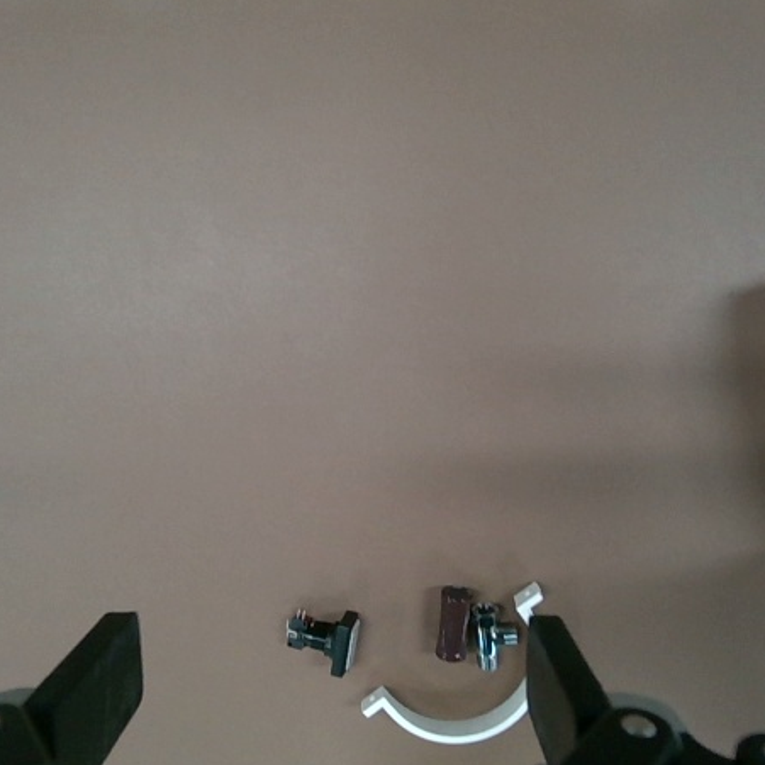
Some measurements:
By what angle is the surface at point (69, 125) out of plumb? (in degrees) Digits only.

90

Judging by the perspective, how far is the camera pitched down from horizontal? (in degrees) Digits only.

85

